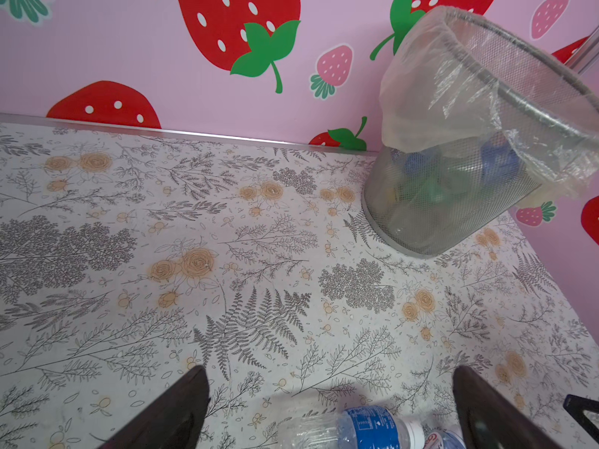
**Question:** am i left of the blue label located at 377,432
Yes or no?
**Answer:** yes

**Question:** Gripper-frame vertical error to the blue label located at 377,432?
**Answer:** down: 19.9cm

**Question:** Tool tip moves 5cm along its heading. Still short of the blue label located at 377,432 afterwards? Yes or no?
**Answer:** yes

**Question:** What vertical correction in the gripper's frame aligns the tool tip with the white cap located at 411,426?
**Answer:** down: 22.5cm

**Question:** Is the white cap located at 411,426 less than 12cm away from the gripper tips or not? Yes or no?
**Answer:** no

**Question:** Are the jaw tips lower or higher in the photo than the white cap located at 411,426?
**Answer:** higher

